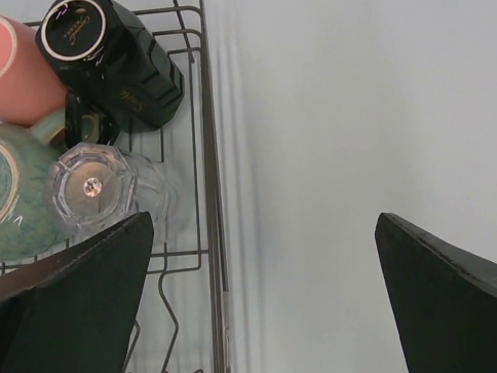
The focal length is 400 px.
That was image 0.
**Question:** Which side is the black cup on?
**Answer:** left

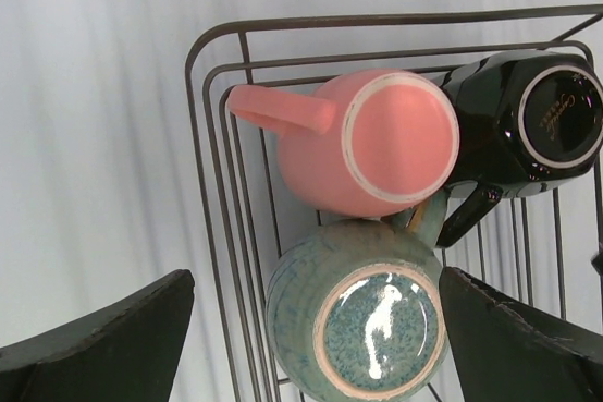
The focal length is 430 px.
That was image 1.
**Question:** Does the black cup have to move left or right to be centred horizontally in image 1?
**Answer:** left

